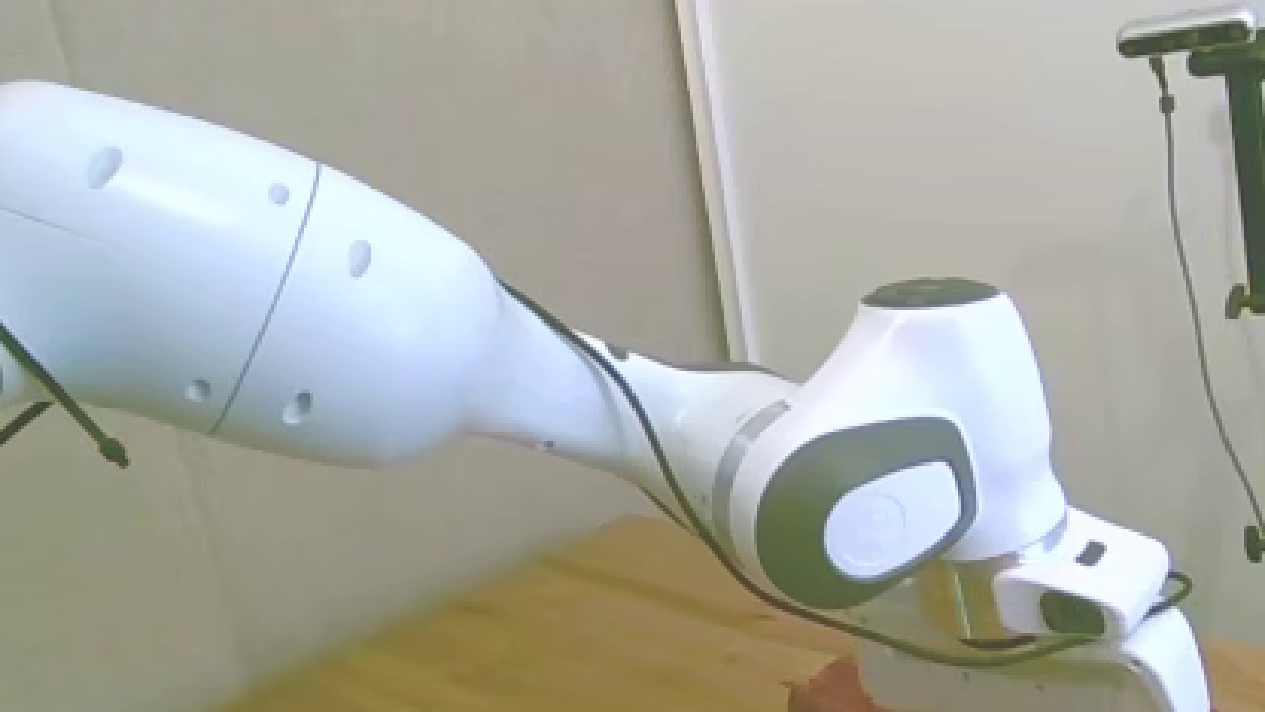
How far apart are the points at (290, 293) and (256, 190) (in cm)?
4.0
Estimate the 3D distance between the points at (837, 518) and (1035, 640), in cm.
15.7
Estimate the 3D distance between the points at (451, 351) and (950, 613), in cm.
29.2
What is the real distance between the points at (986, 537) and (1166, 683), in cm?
11.0
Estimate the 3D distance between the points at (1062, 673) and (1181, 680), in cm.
6.4
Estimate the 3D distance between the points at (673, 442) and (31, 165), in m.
0.31
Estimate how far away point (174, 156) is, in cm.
40.5
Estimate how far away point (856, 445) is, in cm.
53.2
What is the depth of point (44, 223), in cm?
38.2
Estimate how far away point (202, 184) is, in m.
0.41
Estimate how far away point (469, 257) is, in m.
0.46
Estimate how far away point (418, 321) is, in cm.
43.1
